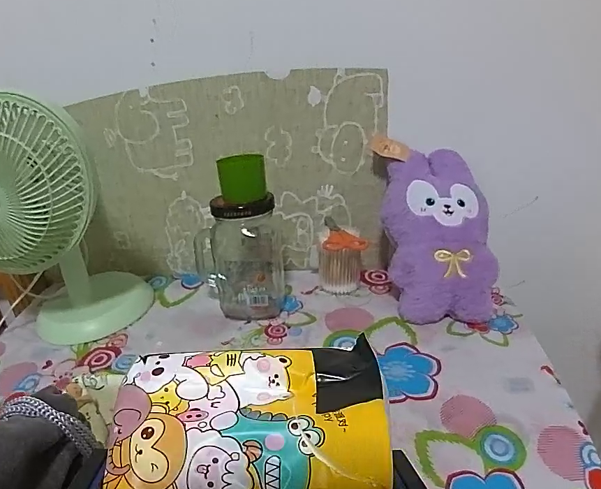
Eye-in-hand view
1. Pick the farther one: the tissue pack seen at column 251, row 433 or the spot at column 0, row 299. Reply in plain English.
In this photo, of the tissue pack seen at column 251, row 433 and the spot at column 0, row 299, the more distant one is the spot at column 0, row 299.
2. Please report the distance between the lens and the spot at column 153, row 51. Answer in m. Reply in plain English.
Measured from the camera, the spot at column 153, row 51 is 0.522 m away.
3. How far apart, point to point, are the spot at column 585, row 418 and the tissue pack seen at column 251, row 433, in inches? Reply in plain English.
The spot at column 585, row 418 and the tissue pack seen at column 251, row 433 are 36.5 in apart.
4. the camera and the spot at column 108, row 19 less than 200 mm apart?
no
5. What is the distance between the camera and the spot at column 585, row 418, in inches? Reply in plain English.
The spot at column 585, row 418 has a depth from the camera of 28.1 in.
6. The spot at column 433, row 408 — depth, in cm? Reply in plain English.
The spot at column 433, row 408 is at a depth of 35.1 cm.
